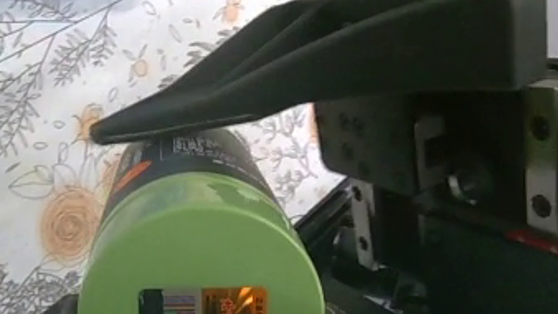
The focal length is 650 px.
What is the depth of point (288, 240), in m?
0.124
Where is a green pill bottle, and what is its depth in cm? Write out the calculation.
Pixel: (203, 308)
Edges: (79, 303), (310, 259)
Size in pixels = √((310 − 79)² + (303 − 259)²) = 235 px
Real size ≈ 4.5 cm
Distance = focal length × real size ÷ size in pixels = 650 × 4.5 ÷ 235 = 12.4 cm
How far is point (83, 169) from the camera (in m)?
0.346
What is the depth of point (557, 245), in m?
0.160
